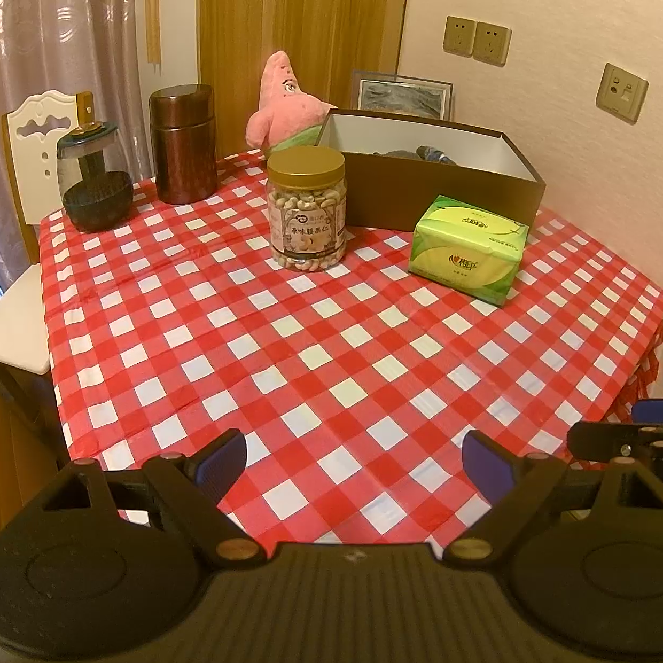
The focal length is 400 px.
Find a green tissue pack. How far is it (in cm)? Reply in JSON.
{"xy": [468, 248], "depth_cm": 44.5}
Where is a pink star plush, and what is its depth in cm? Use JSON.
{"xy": [285, 104], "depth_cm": 63.6}
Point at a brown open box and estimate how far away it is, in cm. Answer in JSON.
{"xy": [451, 187], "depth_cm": 52.3}
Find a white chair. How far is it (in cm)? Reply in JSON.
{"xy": [39, 161], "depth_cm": 75.7}
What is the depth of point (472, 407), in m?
0.379
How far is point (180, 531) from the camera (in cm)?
6.5
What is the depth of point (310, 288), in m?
0.484
